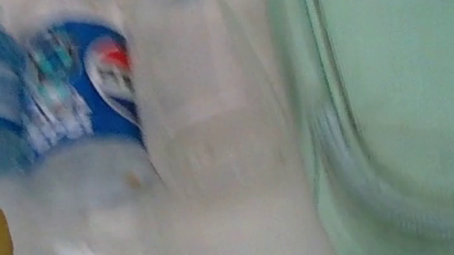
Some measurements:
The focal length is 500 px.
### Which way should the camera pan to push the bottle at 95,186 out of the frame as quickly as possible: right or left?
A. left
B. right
B

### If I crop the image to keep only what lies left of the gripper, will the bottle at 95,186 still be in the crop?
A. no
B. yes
B

